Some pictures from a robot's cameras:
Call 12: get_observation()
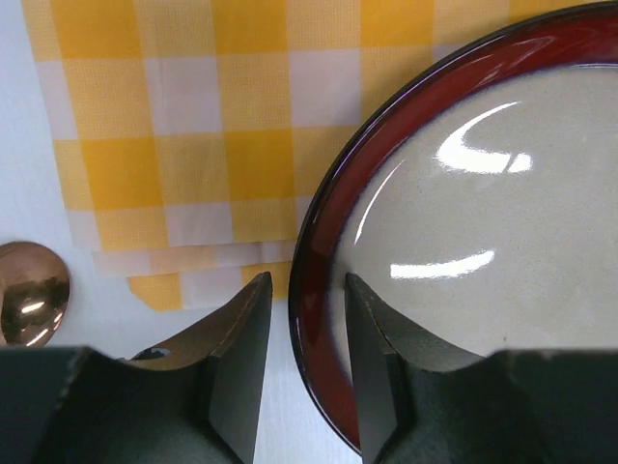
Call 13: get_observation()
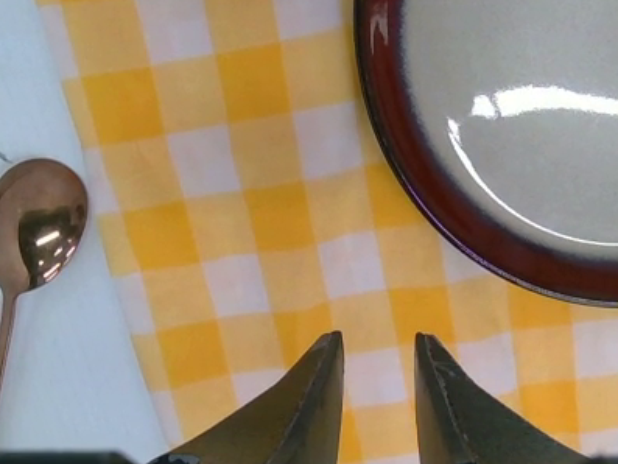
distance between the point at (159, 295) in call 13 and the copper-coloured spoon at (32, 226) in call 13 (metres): 0.059
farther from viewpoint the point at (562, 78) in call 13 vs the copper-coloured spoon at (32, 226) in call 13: copper-coloured spoon at (32, 226) in call 13
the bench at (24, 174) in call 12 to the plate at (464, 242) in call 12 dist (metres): 0.171
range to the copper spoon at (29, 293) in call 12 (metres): 0.161
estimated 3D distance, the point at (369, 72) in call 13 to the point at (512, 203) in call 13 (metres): 0.073
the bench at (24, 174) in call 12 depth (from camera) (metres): 0.147
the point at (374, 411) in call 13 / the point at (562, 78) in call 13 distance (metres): 0.156
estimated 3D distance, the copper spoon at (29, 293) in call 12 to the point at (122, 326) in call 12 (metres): 0.040
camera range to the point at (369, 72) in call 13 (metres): 0.216
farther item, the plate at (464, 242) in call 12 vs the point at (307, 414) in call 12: point at (307, 414) in call 12
